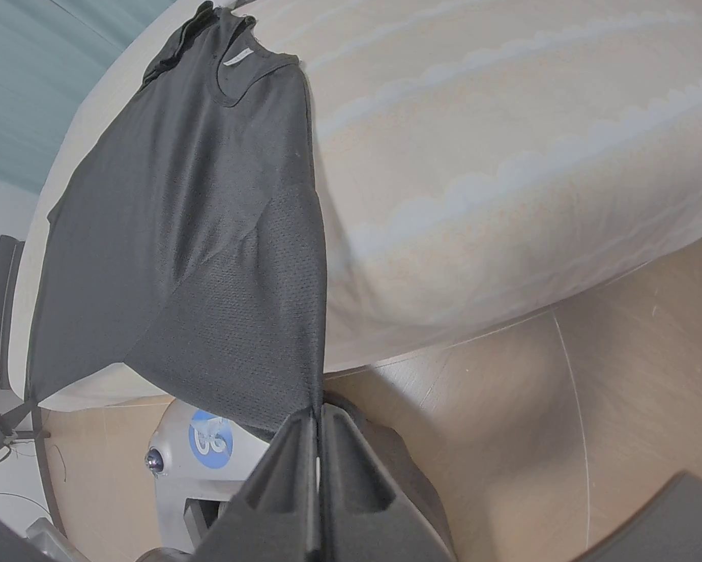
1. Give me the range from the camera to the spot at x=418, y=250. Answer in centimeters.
It's 12.4 centimeters away.
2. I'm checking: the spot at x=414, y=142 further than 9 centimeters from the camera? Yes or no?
Yes.
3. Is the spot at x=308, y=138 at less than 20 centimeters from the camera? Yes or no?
Yes.
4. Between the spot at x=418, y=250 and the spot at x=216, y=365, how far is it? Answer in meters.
Roughly 0.121 meters in a straight line.
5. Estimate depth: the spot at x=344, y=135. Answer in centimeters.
It's roughly 13.8 centimeters from the lens.
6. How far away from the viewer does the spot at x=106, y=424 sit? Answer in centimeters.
It's about 76.1 centimeters away.
